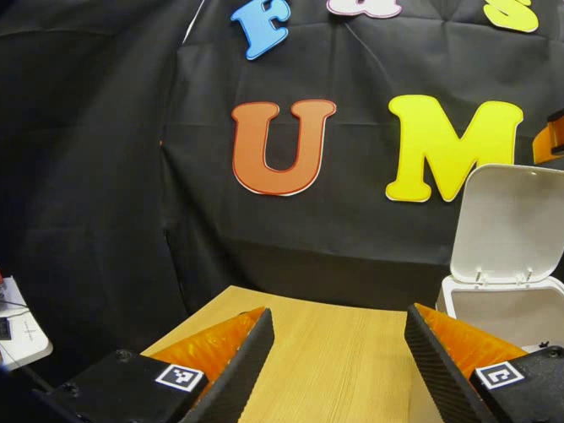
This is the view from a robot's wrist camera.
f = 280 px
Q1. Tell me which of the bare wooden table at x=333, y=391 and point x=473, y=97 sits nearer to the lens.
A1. The bare wooden table at x=333, y=391

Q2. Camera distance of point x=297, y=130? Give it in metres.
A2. 0.687 m

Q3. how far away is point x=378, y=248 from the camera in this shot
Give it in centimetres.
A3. 62.7 cm

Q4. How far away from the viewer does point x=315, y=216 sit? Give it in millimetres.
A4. 684 mm

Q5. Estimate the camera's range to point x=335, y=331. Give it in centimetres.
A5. 56.5 cm

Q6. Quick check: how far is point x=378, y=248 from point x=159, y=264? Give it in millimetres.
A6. 741 mm

